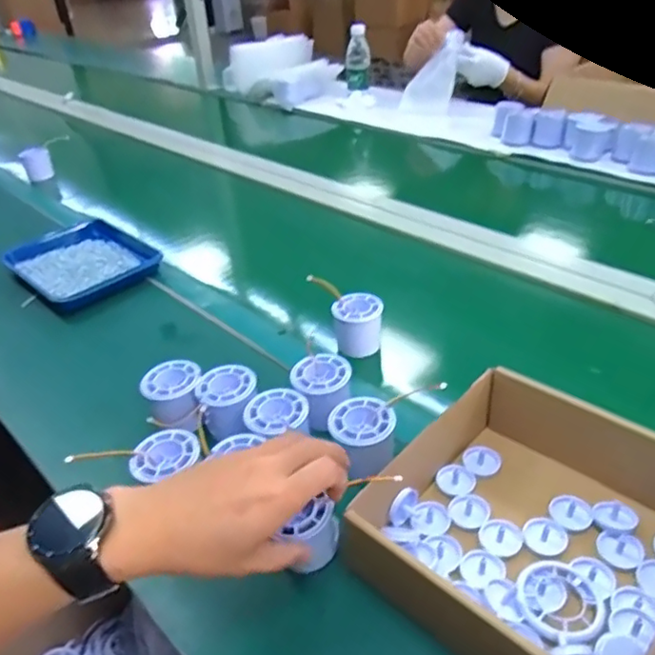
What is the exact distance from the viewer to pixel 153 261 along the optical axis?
819 millimetres

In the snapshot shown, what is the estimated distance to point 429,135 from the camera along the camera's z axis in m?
1.34

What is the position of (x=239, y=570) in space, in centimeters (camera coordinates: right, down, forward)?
(-5.5, 15.1, 36.8)

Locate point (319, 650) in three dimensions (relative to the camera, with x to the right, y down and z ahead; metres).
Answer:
(-0.006, 0.231, 0.423)

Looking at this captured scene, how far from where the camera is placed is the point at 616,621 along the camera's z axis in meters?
0.39

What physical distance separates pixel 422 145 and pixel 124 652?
3.994 feet

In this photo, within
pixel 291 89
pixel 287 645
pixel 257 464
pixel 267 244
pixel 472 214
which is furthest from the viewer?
pixel 267 244

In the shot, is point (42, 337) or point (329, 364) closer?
point (329, 364)

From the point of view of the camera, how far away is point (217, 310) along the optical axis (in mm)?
756

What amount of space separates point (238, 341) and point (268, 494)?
0.36 metres

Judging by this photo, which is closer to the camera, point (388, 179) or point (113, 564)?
point (113, 564)

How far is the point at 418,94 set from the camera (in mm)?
1383

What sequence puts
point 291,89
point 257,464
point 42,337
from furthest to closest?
point 291,89
point 42,337
point 257,464

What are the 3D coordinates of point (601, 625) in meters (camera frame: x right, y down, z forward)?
(0.178, 0.194, 0.386)

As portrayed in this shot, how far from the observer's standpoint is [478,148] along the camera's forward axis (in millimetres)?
1185

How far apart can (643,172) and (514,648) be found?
87.7cm

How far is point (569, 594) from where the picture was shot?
0.41 metres

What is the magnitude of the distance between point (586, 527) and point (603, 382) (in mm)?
291

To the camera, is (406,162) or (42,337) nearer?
(42,337)

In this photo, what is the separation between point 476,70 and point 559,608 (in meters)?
1.27

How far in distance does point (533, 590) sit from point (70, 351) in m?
0.57

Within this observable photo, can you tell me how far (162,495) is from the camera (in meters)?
0.37

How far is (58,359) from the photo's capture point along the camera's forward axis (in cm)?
71.4
